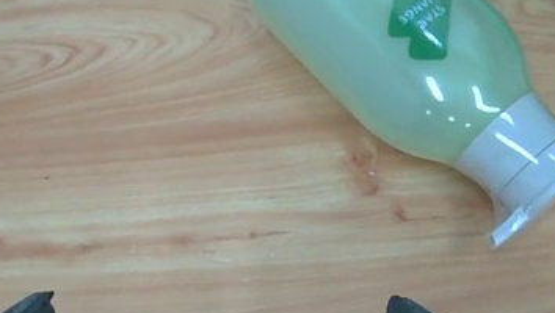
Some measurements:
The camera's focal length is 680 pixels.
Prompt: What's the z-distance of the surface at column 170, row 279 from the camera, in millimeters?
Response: ~350 millimeters

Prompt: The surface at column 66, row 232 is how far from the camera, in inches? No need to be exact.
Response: ~14 inches

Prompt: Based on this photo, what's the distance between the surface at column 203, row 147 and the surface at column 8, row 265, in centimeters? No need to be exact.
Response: ~13 centimeters

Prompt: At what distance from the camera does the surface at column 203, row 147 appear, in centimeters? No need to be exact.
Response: ~38 centimeters

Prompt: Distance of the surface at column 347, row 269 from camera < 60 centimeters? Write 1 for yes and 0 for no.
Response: 1

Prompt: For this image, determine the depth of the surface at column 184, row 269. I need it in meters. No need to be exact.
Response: ~0.35 meters

